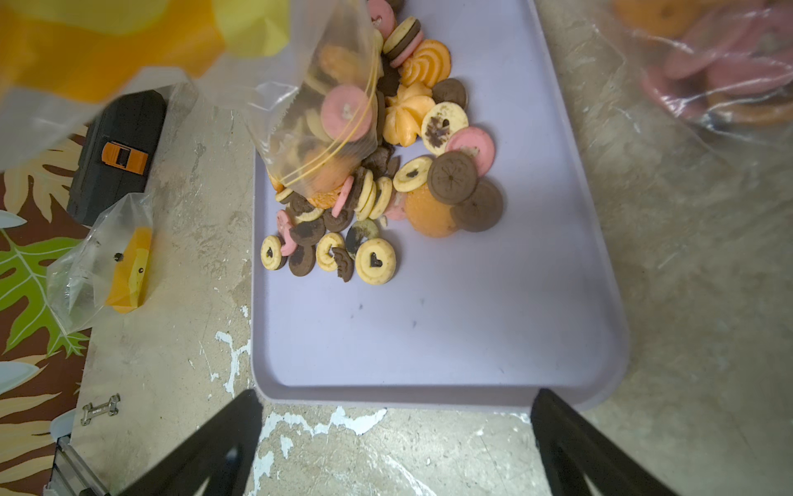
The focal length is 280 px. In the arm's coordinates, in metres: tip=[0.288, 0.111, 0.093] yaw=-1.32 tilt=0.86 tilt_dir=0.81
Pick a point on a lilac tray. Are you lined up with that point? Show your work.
Lilac tray: pixel (494, 319)
Where the gripper would land, going straight down: (468, 370)
Error right in the picture ≈ 0.017 m
Error up in the picture ≈ 0.027 m
Picture right, in the arm's axes = (cos(yaw), sin(yaw)) = (cos(-1.32), sin(-1.32)) = (0.248, -0.969)
Picture up, in the arm's axes = (-sin(yaw), cos(yaw)) = (0.969, 0.248)
Move = error right · picture right + error up · picture up = 0.017 · (0.248, -0.969) + 0.027 · (0.969, 0.248) = (0.030, -0.010) m
Target = tip + move = (0.288, 0.111) + (0.030, -0.010) = (0.318, 0.101) m
Distance to move = √(0.030² + (-0.010)²) = 0.032 m
Lined up (within 0.02 m)? 0.032 ≥ 0.02, so no
